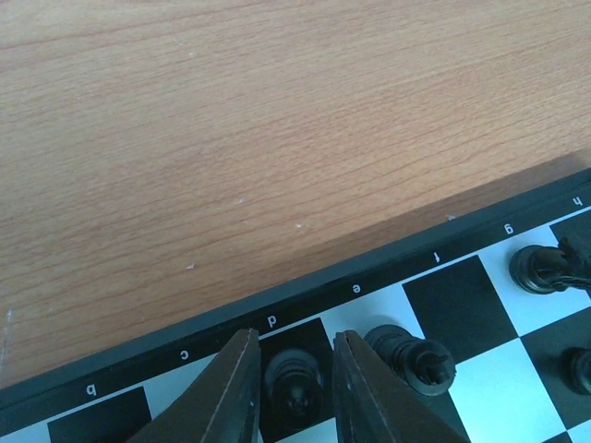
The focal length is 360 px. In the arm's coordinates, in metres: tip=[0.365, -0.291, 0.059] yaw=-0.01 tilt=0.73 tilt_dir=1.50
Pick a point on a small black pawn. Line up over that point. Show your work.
Small black pawn: at (294, 380)
Spot straight below the gripper: (293, 349)
Gap right in the image ≈ 0.000 m
Gap up in the image ≈ -0.009 m
Image right, in the arm's axes = (cos(yaw), sin(yaw)) = (cos(-0.01), sin(-0.01)) = (1.000, -0.010)
Image up, in the arm's axes = (-sin(yaw), cos(yaw)) = (0.010, 1.000)
Move = gap right * image right + gap up * image up = 0.000 * (1.000, -0.010) + (-0.009) * (0.010, 1.000) = (0.000, -0.009) m
New position = tip + move = (0.365, -0.291) + (0.000, -0.009) = (0.365, -0.300) m
Length of the move = sqrt(0.000^2 + (-0.009)^2) = 0.009 m
Lined up to begin with (within 0.02 m)? 0.009 < 0.02, so yes
